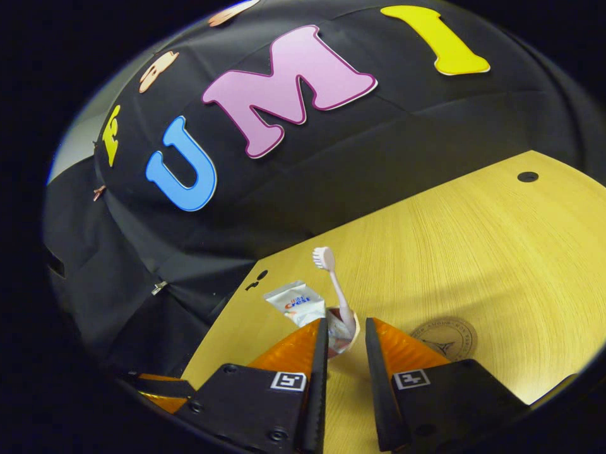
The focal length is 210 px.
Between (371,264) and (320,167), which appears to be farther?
(320,167)

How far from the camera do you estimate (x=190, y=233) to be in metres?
0.743

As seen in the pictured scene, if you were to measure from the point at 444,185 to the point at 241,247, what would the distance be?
711mm

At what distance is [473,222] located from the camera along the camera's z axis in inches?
10.34

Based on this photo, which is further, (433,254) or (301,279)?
(301,279)

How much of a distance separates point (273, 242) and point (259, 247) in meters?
0.068

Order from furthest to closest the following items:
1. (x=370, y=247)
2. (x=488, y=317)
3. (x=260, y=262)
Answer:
(x=260, y=262)
(x=370, y=247)
(x=488, y=317)

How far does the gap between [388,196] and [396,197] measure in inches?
0.85

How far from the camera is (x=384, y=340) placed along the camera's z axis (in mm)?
95

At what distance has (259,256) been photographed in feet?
2.549

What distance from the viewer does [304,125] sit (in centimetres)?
41.8

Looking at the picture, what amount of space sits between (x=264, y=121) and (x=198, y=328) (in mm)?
1213

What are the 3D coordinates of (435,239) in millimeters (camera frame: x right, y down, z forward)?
(235, 24, 306)

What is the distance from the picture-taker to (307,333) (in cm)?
12.0

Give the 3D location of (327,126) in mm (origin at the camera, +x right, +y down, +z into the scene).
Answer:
(48, -263, 411)

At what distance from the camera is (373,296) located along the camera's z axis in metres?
0.307

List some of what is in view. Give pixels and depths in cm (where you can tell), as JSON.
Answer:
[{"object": "cup", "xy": [350, 337]}, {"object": "coaster", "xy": [446, 337], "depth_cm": 15.4}]

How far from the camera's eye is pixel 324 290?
412 mm
